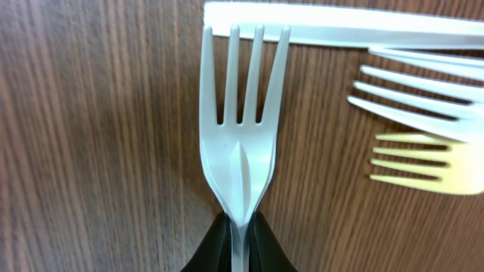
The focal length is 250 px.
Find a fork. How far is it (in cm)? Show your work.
Location: (237, 144)
Opposite edges: (199, 145), (275, 150)
Span in pixels = √((275 − 199)² + (150 − 145)²) = 76 px
Physical span ≈ 2.8 cm
Depth = focal length × physical span / span in pixels = 250 × 2.8 / 76 = 9.2 cm
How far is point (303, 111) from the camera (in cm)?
9.1
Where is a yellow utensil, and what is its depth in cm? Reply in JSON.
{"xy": [459, 176], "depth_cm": 9.4}
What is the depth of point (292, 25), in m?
0.081
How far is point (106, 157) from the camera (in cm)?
8.7
